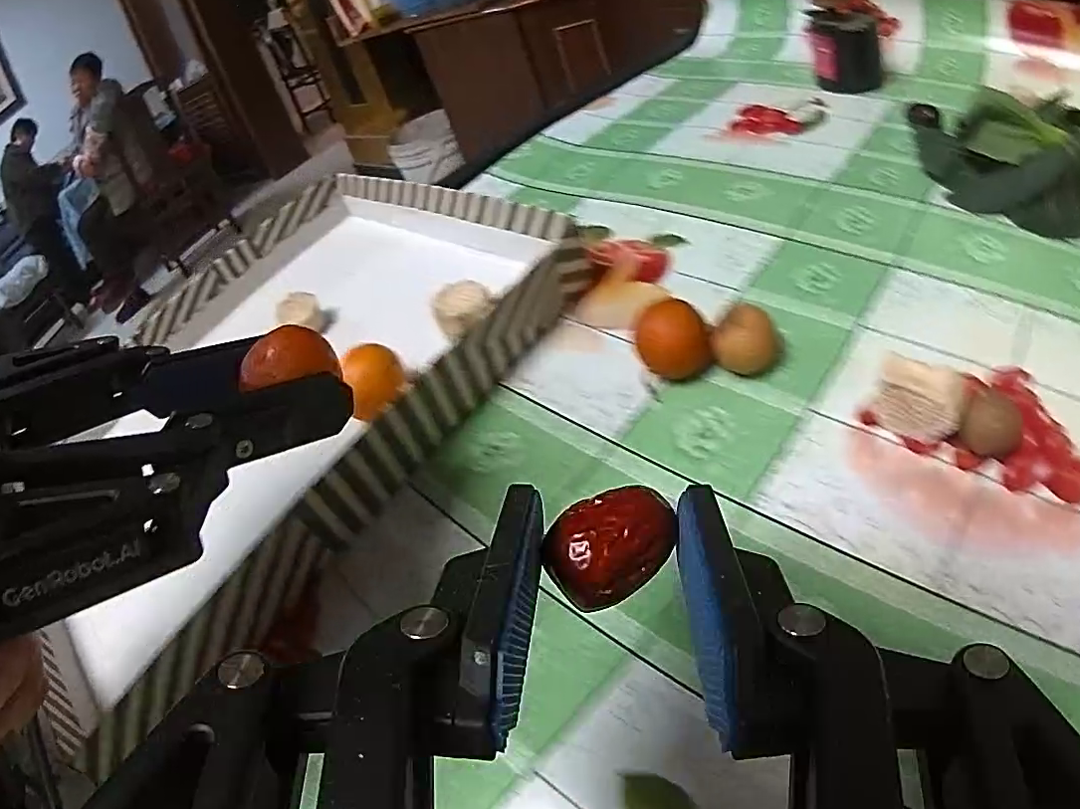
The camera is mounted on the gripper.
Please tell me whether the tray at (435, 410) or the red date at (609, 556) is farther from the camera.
tray
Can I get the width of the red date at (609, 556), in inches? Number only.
1
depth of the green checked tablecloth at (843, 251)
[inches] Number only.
11
